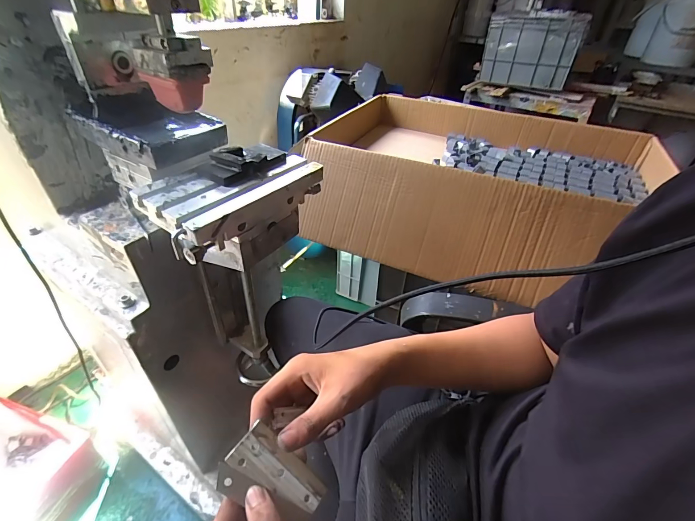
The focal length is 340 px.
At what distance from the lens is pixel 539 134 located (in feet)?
2.82

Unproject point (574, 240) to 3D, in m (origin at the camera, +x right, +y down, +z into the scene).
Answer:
(0.354, -0.032, 0.535)

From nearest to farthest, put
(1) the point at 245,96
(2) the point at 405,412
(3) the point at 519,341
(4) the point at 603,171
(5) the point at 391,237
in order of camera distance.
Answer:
(3) the point at 519,341
(2) the point at 405,412
(5) the point at 391,237
(4) the point at 603,171
(1) the point at 245,96

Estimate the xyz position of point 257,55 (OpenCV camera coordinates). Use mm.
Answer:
(-344, -786, 1265)

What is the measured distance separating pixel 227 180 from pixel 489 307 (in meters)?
0.42

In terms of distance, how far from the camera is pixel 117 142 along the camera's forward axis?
0.40 m

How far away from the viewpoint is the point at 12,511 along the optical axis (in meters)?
0.79

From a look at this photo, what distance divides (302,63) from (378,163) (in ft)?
3.99

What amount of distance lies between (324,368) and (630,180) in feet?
2.60

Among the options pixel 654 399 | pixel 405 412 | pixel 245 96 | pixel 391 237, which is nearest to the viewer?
pixel 654 399

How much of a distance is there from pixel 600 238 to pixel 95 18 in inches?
27.87

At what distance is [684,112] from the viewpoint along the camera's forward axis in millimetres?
1757

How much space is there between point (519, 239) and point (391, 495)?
1.389 feet

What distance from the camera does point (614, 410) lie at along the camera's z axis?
217mm

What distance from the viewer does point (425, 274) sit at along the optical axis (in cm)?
61.5

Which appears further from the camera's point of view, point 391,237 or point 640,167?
point 640,167

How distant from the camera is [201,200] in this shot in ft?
1.17

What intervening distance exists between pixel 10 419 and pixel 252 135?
1.18m

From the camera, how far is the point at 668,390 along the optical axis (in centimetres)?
18.9

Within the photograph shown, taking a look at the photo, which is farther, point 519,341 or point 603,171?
point 603,171

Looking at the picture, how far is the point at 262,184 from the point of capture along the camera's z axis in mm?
395

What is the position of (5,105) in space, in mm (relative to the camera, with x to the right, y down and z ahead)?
(-426, -193, 408)

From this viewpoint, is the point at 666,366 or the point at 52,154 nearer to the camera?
the point at 666,366
